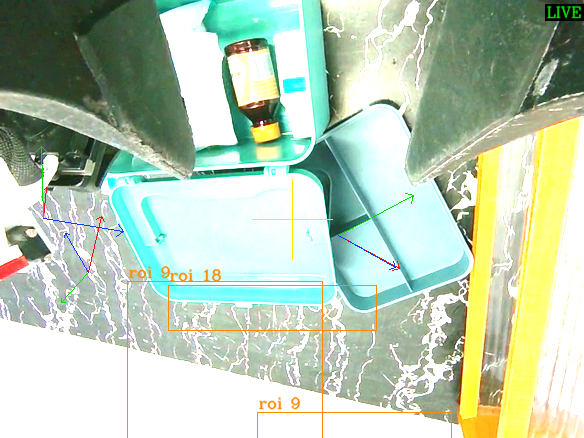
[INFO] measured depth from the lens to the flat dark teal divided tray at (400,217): 41.1cm
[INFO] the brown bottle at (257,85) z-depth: 35.1cm
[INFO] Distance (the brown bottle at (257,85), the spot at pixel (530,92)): 31.0cm
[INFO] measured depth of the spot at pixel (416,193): 39.8cm
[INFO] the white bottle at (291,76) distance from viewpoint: 34.0cm
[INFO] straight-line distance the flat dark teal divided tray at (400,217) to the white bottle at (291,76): 19.7cm
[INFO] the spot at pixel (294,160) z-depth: 29.2cm
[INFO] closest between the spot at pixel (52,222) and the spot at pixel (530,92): The spot at pixel (530,92)
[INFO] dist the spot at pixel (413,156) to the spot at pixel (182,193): 25.4cm
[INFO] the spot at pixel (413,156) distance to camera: 14.3cm
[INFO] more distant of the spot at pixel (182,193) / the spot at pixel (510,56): The spot at pixel (182,193)
